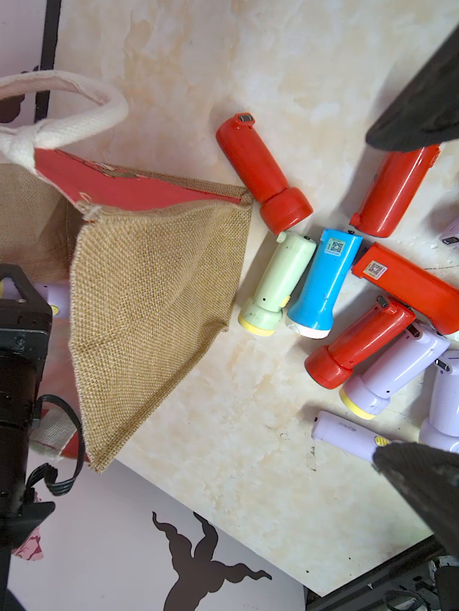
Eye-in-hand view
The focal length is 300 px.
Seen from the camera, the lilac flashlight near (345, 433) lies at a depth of 0.39 m.
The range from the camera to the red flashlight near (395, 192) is 0.27 m.
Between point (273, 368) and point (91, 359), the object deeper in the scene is point (273, 368).
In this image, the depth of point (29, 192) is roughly 0.34 m.
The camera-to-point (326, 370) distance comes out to 0.35 m.
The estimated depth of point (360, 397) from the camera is 0.35 m.
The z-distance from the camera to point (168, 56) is 0.31 m.
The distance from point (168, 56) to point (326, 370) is 0.38 m.
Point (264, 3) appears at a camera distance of 0.27 m.
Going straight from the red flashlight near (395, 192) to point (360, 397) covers 0.22 m.
